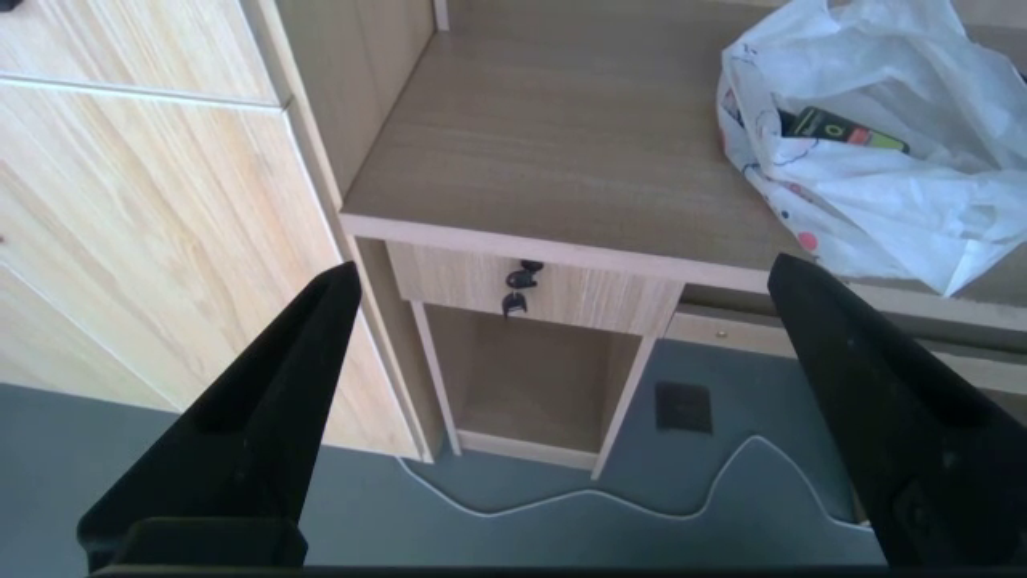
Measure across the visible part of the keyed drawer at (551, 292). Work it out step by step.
Physical size ≈ 28.4 cm
Endpoints: (393, 269), (672, 310)
Size in the image = √((672 − 393)² + (310 − 269)²) = 282 px
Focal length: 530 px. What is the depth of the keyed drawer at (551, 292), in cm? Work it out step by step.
Distance = focal length × physical size / size in the image = 530 × 28.4 / 282 = 53.4 cm
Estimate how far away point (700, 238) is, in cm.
46.5
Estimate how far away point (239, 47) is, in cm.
35.0
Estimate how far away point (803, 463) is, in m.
1.040
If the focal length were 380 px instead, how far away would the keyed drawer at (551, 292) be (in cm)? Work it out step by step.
Distance = focal length × physical size / size in the image = 380 × 28.4 / 282 = 38.3 cm
